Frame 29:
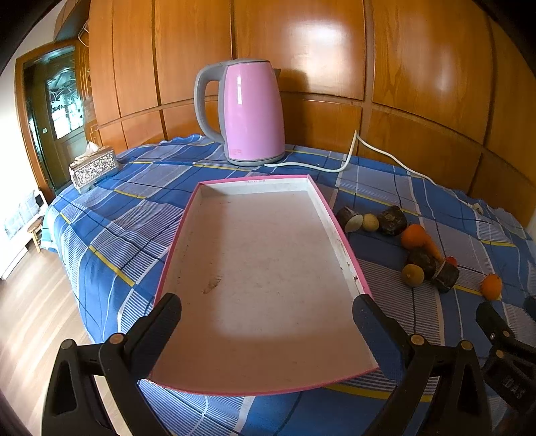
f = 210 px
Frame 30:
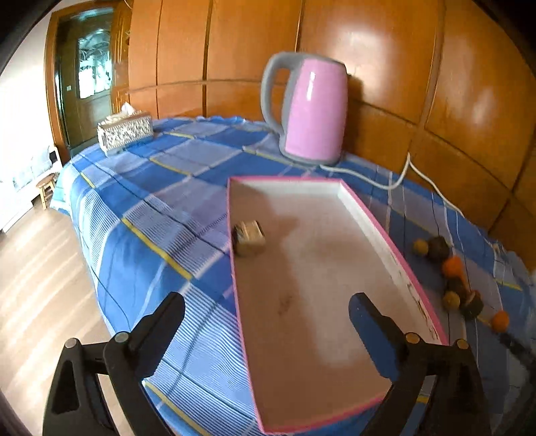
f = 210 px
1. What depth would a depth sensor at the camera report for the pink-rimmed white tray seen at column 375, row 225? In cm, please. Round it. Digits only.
25
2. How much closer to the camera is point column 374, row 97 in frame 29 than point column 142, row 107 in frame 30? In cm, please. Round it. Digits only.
50
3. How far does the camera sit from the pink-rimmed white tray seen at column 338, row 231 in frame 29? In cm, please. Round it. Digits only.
22
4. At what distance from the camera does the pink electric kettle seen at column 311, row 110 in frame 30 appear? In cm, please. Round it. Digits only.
35
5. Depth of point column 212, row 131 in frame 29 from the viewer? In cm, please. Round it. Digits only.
41
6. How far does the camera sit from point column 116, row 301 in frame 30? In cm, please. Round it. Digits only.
22
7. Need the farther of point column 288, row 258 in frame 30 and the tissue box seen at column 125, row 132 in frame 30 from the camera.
tissue box seen at column 125, row 132 in frame 30
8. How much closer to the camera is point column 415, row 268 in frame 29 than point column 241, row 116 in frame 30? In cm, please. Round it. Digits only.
47
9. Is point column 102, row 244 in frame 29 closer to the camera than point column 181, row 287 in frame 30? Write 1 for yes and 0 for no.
0
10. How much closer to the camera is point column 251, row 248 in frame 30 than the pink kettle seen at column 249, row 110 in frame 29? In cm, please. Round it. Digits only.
15
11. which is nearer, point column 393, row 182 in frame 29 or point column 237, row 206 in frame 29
point column 237, row 206 in frame 29
